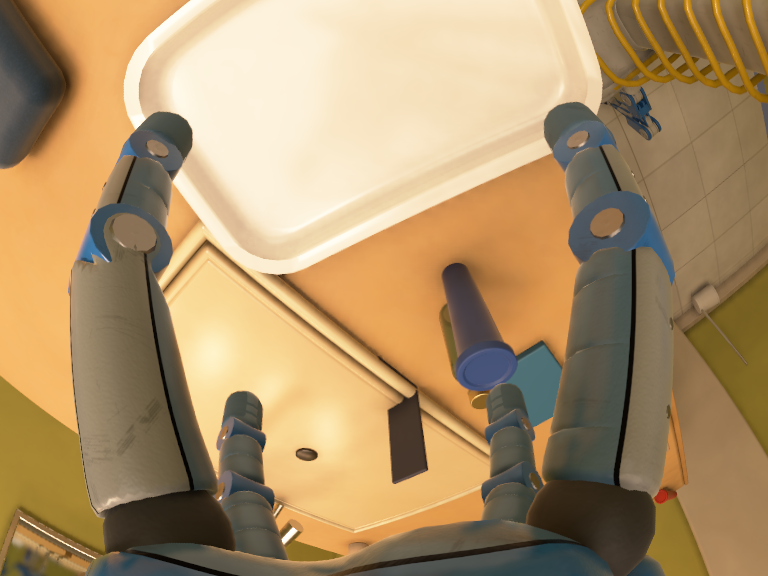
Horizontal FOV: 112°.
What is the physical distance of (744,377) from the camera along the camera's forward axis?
1295 mm

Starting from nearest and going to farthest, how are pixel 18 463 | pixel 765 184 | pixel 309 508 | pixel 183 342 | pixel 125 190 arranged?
1. pixel 125 190
2. pixel 183 342
3. pixel 309 508
4. pixel 18 463
5. pixel 765 184

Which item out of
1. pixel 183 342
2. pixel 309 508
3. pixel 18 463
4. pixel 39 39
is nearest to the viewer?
pixel 39 39

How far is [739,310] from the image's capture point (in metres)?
1.49

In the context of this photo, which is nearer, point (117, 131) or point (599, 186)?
point (599, 186)

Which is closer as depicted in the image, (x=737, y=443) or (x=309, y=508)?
(x=309, y=508)

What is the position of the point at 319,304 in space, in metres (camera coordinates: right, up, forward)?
(-0.071, -0.018, 0.426)

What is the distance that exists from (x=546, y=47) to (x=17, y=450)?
2230 mm

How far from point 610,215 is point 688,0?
79.3 centimetres

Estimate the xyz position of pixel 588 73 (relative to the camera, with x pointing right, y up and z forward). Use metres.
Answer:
(0.172, 0.180, 0.263)

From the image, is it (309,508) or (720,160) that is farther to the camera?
(720,160)

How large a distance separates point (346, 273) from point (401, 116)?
170 mm

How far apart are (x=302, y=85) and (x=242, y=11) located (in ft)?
0.28

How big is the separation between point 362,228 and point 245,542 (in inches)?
11.14

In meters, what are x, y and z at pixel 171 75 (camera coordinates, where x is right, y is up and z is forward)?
(-0.184, 0.184, 0.270)

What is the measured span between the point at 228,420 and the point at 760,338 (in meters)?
2.30

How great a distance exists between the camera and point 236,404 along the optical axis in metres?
0.16

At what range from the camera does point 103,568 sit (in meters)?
0.03

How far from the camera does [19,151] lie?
0.827 feet

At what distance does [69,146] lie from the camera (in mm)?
296

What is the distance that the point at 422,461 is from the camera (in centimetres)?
41.3

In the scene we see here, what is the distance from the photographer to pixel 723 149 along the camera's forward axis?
1.19 m

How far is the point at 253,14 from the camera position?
0.25 m
